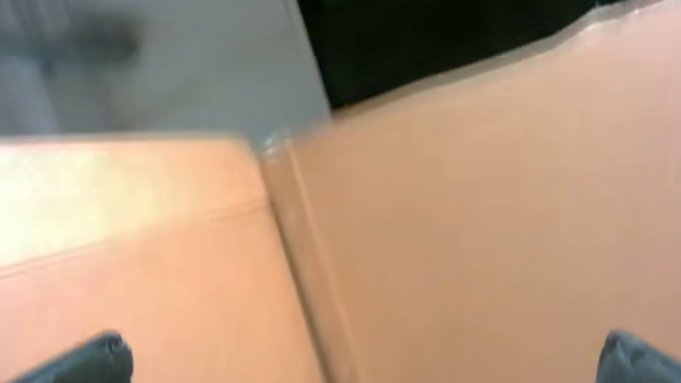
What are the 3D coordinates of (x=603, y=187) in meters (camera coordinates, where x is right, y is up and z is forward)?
(0.351, 0.005, 0.547)

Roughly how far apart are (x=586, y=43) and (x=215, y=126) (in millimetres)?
2213

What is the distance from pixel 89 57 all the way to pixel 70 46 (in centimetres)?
10.5

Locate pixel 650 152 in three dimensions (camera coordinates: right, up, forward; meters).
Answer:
(0.390, 0.049, 0.515)

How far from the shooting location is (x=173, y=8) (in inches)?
99.22

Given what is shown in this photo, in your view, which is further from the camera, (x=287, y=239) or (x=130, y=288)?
(x=287, y=239)

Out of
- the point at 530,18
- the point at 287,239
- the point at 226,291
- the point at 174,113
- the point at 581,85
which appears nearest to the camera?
the point at 581,85

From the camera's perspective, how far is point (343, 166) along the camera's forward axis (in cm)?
75.8

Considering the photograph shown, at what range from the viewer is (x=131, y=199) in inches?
23.81

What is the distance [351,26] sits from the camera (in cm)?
223.3

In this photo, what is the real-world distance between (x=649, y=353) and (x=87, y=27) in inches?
123.15

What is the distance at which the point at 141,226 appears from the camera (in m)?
0.603

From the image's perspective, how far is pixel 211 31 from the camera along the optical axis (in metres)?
2.480

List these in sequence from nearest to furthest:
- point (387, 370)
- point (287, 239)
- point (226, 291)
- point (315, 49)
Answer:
point (226, 291), point (387, 370), point (287, 239), point (315, 49)

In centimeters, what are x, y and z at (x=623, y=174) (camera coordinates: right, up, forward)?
(36.8, 2.2, 53.3)

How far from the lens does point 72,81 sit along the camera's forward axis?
8.285 ft

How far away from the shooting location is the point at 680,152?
49.8cm

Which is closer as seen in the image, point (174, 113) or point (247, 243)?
point (247, 243)

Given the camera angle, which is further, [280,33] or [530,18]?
[280,33]

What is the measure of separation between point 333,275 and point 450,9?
1600 millimetres

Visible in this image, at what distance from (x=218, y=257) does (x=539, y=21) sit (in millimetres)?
1662

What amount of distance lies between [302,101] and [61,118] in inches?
53.40

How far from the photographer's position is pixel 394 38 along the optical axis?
2.108 m
